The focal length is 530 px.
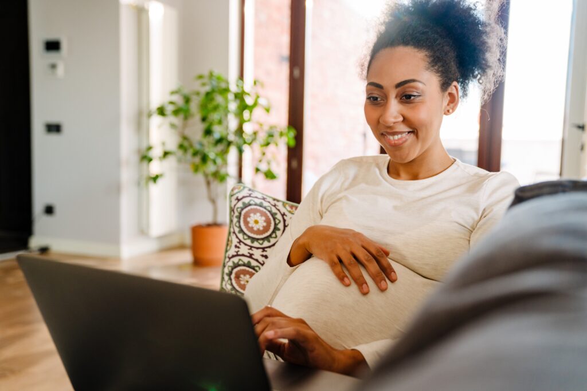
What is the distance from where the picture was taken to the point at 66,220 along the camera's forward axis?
4398 mm

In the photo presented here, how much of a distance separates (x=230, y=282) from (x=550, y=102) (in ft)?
9.90

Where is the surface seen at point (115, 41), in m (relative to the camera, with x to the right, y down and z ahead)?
(-1.39, -1.20, 4.10)

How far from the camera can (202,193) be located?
15.4ft

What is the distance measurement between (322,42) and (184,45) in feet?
4.04

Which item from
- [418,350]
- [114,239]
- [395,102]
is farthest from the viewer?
[114,239]

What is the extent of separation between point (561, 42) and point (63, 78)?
376 centimetres

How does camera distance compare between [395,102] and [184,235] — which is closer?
[395,102]

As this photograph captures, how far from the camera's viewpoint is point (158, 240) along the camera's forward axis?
15.1 ft

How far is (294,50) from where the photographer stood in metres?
4.38

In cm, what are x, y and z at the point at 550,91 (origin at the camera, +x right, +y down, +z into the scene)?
(174, -70, 355)

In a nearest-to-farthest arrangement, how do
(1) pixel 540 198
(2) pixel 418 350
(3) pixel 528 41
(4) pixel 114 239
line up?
1. (2) pixel 418 350
2. (1) pixel 540 198
3. (3) pixel 528 41
4. (4) pixel 114 239

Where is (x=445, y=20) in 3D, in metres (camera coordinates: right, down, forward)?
(0.33, -0.39, 1.16)

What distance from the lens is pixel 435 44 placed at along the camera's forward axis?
113 cm

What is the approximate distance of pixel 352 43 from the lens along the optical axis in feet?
14.2

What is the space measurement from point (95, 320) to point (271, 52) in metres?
4.17

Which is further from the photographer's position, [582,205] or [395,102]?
[395,102]

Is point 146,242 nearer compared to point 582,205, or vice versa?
point 582,205

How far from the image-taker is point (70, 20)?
14.0 feet

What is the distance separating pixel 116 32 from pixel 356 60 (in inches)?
125

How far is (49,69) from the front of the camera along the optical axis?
14.3 feet

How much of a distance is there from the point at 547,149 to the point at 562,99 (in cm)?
34

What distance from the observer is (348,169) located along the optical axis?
1.23 meters
